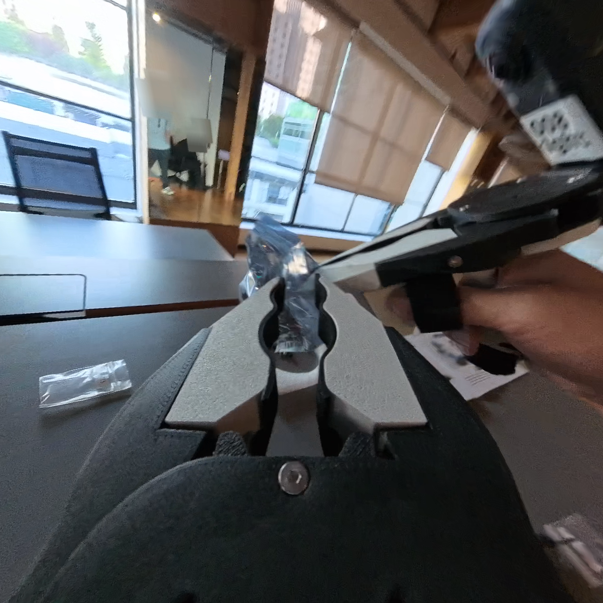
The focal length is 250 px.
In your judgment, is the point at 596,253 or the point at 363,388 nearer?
the point at 363,388

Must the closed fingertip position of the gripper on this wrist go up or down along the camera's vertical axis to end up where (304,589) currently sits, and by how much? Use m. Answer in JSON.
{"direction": "down", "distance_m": 0.057}

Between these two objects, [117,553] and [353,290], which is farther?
[353,290]

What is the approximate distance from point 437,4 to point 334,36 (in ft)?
5.14

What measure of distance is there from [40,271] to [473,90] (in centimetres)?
594.3

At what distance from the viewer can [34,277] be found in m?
0.34

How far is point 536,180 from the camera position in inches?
5.25

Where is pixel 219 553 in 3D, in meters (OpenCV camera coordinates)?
(-0.013, 0.041, 0.041)

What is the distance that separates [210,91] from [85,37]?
1.07 metres

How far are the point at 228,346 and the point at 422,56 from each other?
503.0 cm

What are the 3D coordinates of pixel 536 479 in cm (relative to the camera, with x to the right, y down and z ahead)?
(26.0, 19.7, 28.0)

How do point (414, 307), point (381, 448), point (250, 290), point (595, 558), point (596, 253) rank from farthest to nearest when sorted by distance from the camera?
point (596, 253)
point (595, 558)
point (250, 290)
point (414, 307)
point (381, 448)

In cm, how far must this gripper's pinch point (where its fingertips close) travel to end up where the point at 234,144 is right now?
289.7

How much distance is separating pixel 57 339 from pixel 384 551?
1.154 ft

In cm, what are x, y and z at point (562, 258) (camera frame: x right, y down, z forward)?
(13.1, -2.2, 12.7)

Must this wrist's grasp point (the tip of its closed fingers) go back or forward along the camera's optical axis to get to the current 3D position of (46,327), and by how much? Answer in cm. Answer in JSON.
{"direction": "forward", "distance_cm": 12.2}

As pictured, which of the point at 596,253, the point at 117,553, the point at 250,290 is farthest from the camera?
the point at 596,253

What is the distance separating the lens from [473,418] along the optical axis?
64mm

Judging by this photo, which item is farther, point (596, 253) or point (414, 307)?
point (596, 253)

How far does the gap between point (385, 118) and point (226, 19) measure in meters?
2.51

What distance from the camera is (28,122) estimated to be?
2.18m

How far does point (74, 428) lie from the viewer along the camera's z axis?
0.654 feet

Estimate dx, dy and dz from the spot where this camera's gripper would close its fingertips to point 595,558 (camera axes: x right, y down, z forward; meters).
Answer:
(0.260, 0.241, 0.071)

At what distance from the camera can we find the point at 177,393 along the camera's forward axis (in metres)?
0.07

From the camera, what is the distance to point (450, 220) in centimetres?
15.5

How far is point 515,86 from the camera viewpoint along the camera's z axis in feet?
0.39

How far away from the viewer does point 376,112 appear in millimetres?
3687
